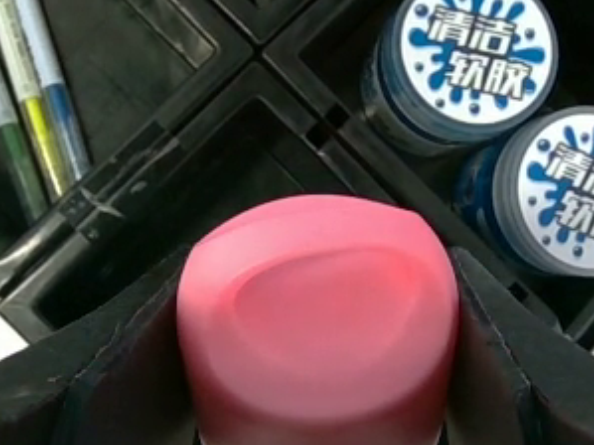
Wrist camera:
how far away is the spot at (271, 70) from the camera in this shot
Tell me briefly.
The depth is 10.7 inches.
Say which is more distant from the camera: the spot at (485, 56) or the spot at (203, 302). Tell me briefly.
The spot at (485, 56) is deeper.
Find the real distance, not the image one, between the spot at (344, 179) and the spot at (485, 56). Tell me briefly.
Looks like 2.8 inches.
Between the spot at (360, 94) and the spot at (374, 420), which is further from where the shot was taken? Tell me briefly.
My answer is the spot at (360, 94).
